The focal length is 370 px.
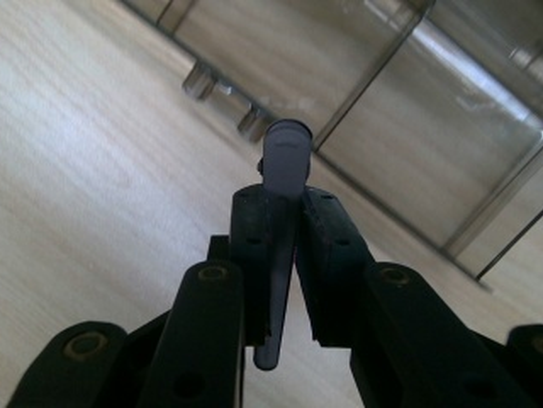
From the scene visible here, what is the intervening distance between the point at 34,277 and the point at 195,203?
82 millimetres

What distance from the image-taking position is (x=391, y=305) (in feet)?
0.210

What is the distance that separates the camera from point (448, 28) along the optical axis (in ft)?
0.477

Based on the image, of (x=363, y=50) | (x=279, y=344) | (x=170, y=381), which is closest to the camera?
(x=170, y=381)

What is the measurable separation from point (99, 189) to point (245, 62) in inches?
3.21

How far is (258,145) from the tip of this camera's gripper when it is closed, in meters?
0.051

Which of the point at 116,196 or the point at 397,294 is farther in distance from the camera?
the point at 116,196

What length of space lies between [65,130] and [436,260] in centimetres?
16.8

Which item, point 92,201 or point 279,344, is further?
point 92,201

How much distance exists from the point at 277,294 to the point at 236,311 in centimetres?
3.4

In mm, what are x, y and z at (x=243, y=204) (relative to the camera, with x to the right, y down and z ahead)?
(-7, 0, 89)

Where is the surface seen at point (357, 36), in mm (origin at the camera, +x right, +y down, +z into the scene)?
(33, -65, 146)

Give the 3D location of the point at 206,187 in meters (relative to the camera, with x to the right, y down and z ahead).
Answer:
(-0.028, -0.007, 0.156)

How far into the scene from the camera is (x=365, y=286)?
0.071 meters

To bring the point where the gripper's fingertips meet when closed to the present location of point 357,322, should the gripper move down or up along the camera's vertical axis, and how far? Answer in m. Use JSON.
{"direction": "down", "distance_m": 0.017}

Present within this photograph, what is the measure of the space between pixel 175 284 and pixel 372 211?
0.300 ft

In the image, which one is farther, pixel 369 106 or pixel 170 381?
pixel 369 106

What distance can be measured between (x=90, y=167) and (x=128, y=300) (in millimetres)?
61

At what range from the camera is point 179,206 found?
157mm

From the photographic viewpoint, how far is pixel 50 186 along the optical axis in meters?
0.154

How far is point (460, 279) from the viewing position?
6.48 inches

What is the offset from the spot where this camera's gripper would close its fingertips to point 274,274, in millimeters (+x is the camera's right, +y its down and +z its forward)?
(-2, 11, -21)

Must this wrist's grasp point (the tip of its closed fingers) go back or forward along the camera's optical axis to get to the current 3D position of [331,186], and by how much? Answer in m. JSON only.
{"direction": "forward", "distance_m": 0.043}

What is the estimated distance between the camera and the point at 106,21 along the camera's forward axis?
143mm

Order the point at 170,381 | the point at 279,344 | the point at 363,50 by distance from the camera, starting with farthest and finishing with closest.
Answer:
the point at 363,50
the point at 279,344
the point at 170,381

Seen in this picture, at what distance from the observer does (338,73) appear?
0.148m

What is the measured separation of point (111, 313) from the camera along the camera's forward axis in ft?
0.540
